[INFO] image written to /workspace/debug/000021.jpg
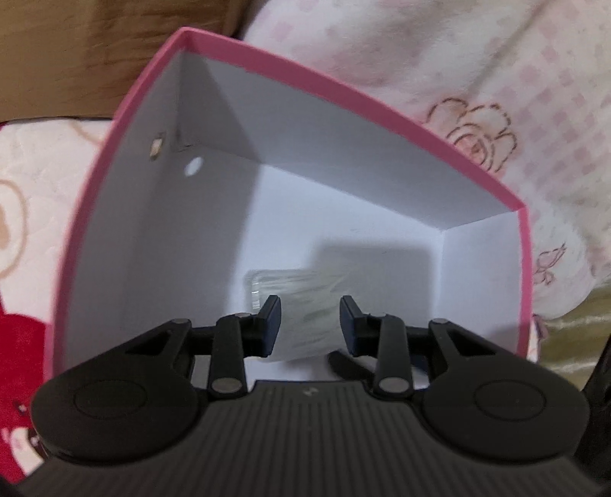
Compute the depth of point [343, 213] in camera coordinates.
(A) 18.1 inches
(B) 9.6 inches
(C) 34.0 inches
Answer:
B
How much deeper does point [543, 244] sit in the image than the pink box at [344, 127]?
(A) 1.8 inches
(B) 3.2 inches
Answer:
B
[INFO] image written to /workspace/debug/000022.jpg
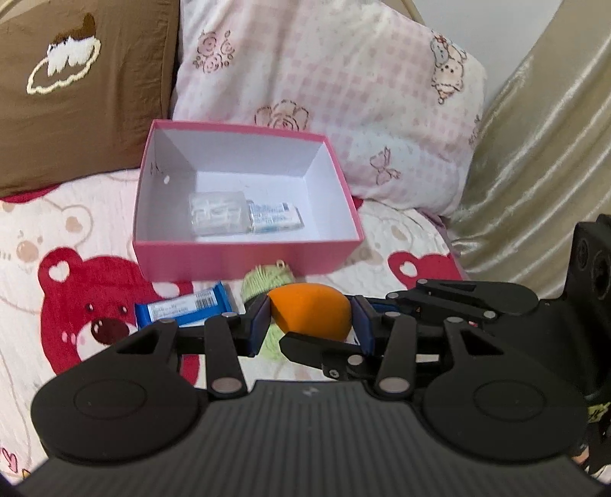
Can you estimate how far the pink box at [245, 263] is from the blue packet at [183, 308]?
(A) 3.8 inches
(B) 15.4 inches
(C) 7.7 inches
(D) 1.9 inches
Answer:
A
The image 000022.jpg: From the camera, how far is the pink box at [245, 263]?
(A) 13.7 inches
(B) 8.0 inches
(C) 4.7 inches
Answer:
A
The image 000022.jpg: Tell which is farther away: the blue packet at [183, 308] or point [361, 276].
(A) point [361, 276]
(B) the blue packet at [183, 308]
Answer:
A
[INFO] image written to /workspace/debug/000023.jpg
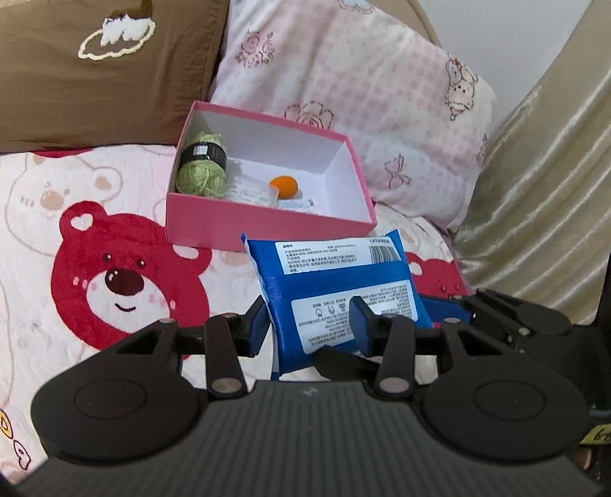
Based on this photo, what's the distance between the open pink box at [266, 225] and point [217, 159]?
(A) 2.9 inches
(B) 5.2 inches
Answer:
B
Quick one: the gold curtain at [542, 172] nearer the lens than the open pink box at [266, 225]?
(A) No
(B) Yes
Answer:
A
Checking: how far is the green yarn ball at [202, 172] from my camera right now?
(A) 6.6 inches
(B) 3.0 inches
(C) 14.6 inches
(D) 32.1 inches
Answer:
C
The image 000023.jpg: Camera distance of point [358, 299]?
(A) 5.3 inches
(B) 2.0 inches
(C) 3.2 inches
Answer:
A
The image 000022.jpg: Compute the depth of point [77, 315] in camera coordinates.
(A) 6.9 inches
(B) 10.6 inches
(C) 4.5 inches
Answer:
B
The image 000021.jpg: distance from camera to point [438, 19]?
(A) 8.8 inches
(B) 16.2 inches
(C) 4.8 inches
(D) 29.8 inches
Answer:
C
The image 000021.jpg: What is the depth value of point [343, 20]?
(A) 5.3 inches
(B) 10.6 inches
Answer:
A
